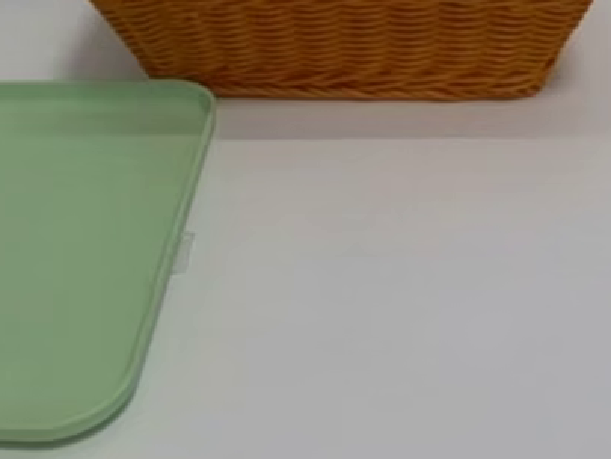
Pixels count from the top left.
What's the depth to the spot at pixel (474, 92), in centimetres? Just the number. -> 54.4
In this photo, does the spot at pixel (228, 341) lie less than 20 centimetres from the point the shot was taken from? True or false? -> false
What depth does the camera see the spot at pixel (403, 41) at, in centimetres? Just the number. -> 51.8
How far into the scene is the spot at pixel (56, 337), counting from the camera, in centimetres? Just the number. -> 40.2
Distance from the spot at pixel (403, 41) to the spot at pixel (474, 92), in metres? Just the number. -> 0.054
